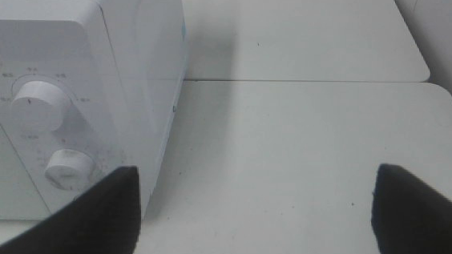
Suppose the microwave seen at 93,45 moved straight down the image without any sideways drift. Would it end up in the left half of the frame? yes
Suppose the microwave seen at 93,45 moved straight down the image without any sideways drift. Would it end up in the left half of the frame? yes
